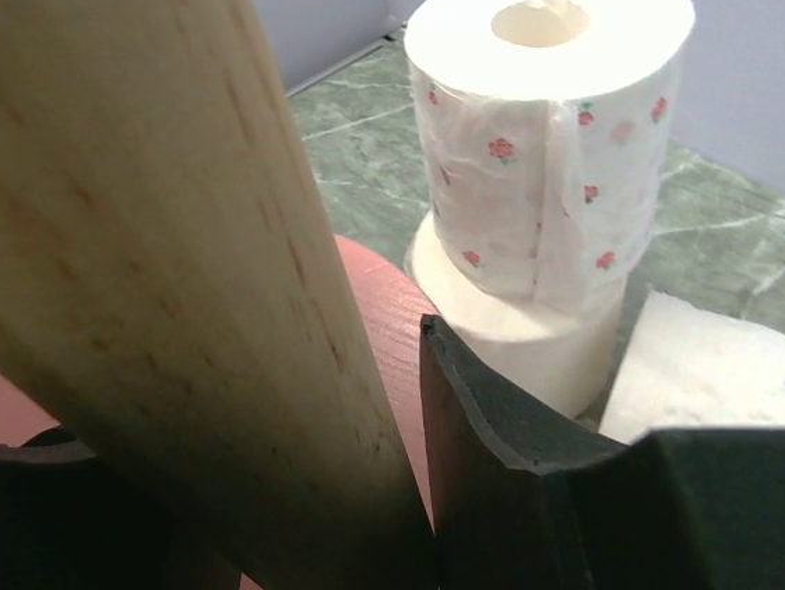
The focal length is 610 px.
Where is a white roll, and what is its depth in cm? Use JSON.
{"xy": [531, 157], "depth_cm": 22.0}
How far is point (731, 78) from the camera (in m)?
0.416
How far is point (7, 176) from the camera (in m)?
0.043
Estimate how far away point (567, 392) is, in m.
0.312
